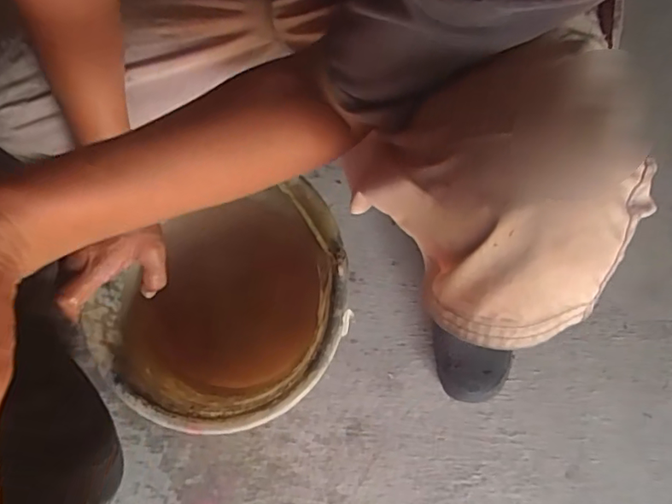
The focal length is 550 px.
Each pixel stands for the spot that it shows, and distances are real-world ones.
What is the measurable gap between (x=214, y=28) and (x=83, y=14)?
0.487 feet

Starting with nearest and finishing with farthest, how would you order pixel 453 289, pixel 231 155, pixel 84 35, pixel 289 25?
pixel 453 289 < pixel 231 155 < pixel 84 35 < pixel 289 25

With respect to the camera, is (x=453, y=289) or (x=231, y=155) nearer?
(x=453, y=289)

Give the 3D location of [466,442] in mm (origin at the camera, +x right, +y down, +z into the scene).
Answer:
(181, 263, 762)

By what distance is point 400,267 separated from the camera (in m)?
0.811

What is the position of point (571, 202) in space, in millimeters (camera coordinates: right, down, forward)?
(111, -24, 260)

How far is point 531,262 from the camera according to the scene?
0.269 meters

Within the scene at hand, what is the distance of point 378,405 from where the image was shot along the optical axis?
771 mm

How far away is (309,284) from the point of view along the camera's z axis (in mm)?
795

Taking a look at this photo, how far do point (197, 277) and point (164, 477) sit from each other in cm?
27.4

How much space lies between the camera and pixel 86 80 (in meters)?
0.463

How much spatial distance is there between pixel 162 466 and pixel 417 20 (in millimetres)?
666

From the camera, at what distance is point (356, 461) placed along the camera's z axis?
74.9cm

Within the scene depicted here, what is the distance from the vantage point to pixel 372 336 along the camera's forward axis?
79.5 cm

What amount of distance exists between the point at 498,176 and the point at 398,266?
0.542 metres

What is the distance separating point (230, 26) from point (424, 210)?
355mm

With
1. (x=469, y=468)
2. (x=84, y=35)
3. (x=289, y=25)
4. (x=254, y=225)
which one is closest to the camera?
(x=84, y=35)

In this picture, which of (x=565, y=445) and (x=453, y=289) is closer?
(x=453, y=289)

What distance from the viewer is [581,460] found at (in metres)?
0.759

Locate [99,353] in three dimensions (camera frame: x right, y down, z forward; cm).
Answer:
(-24.7, 10.6, 56.7)

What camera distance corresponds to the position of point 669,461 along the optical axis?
2.505 ft

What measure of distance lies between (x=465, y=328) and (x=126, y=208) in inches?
8.04

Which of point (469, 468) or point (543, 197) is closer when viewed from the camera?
point (543, 197)
